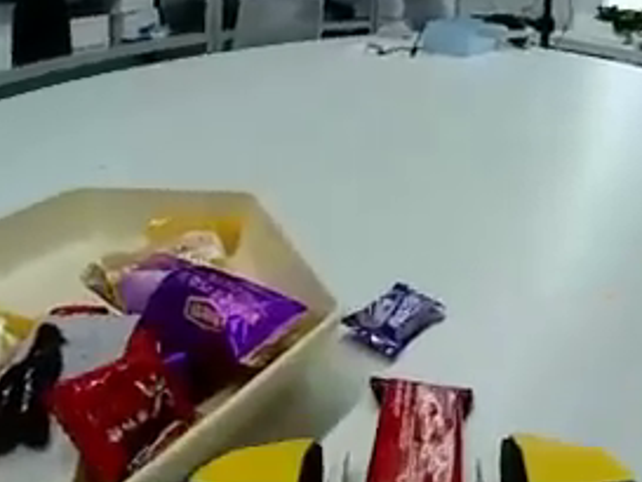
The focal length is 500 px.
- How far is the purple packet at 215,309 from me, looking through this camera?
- 152 mm
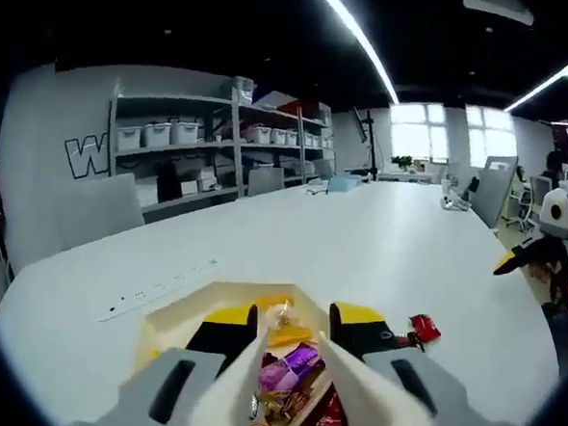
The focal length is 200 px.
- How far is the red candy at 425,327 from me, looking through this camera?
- 146 mm
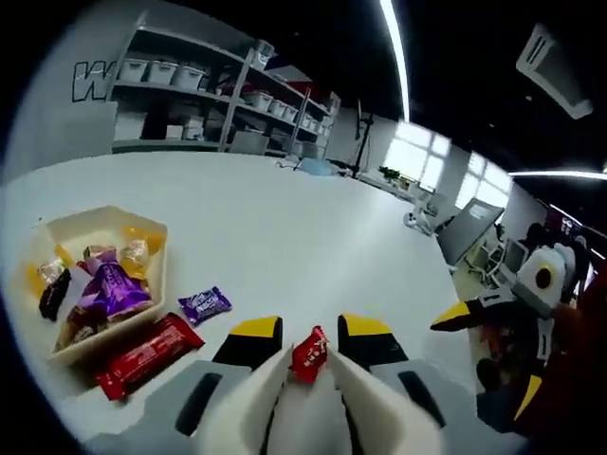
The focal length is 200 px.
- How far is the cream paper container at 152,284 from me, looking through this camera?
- 135 mm
